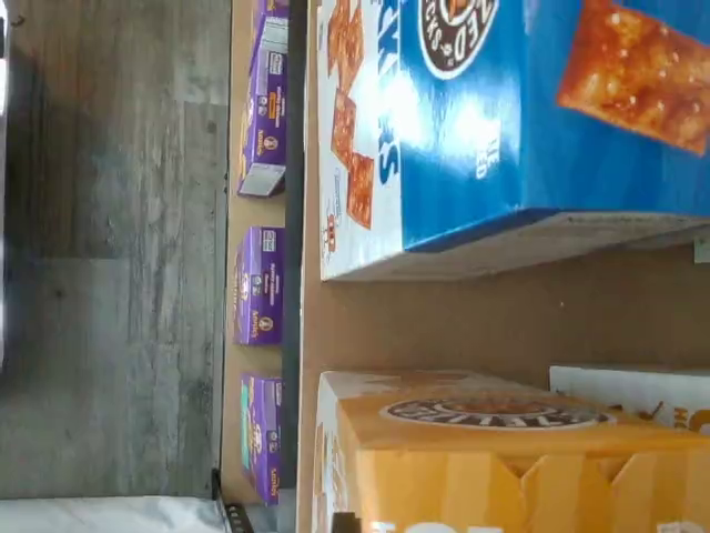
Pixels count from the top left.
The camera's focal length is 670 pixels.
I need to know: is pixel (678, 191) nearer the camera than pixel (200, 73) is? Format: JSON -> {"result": true}
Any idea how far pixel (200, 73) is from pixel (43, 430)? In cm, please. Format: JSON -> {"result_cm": 57.8}
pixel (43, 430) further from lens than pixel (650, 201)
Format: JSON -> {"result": true}
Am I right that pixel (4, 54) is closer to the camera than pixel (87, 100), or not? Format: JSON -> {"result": true}
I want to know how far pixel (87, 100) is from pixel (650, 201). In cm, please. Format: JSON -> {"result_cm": 102.0}
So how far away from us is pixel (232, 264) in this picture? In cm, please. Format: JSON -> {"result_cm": 97.6}
